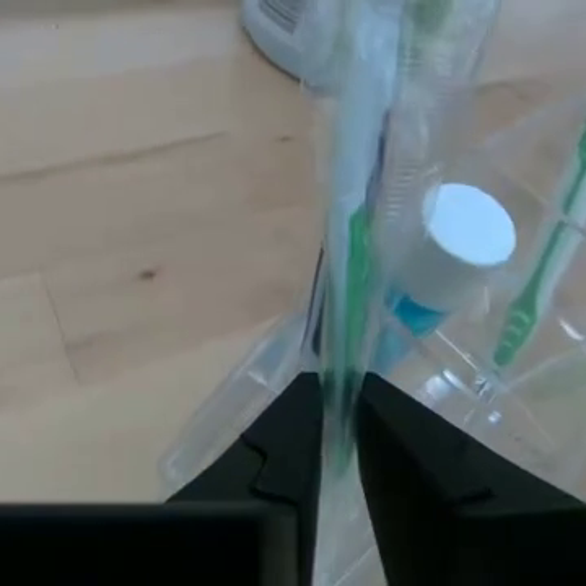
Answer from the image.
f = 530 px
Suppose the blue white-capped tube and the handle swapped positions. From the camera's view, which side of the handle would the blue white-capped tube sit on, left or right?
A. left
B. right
A
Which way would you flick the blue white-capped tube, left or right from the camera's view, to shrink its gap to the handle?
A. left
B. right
A
